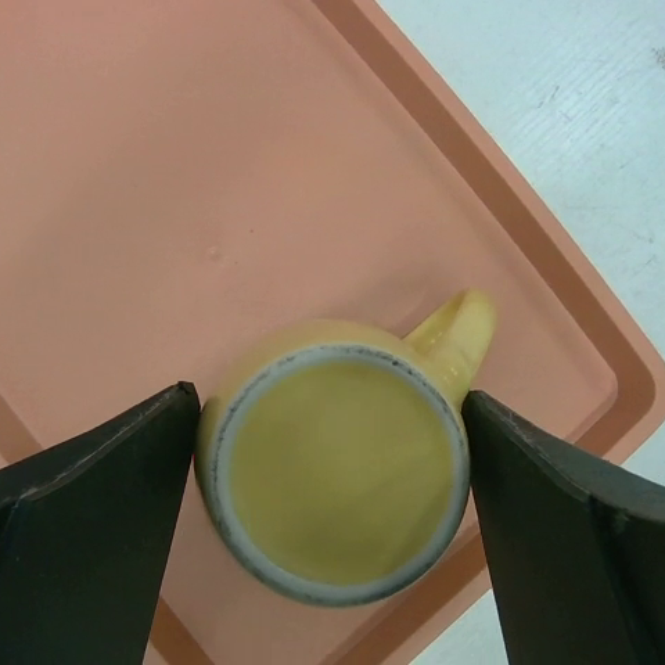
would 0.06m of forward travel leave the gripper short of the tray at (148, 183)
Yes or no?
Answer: Yes
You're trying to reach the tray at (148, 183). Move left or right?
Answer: Left!
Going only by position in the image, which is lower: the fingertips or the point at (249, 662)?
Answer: In the image, the point at (249, 662) appears lower than the fingertips.
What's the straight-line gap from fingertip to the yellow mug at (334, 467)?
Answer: The yellow mug at (334, 467) is 3.3cm away.
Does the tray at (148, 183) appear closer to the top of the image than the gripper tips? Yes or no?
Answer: Yes.
